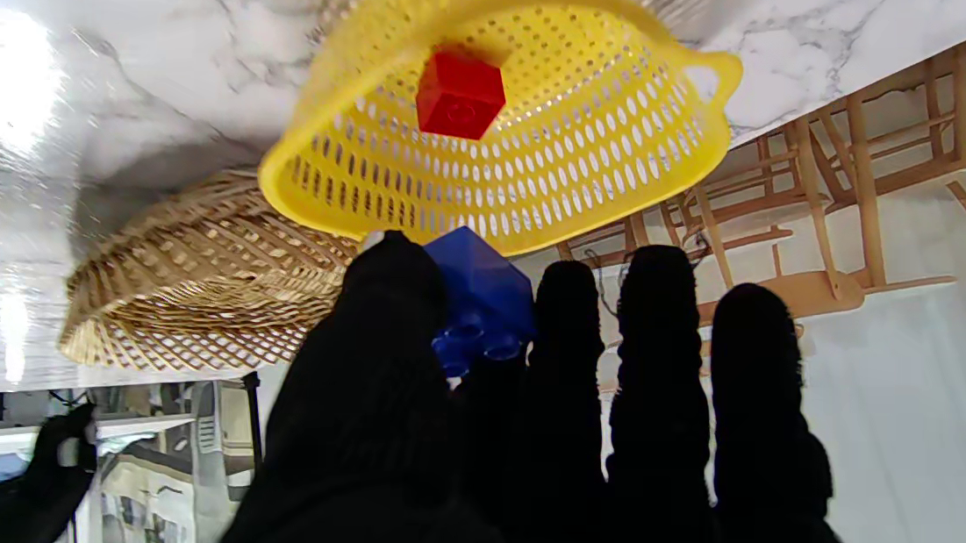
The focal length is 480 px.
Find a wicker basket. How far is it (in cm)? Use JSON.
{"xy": [205, 269], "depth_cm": 23.9}
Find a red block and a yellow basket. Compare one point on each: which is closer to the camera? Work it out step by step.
Red block: pixel (459, 101), depth ≈ 21.4 cm
Yellow basket: pixel (607, 136), depth ≈ 25.2 cm
Comparison: 21.4 < 25.2
Closer to the camera: red block
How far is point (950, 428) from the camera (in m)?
0.527
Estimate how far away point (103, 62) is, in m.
0.188
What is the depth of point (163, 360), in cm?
42.9
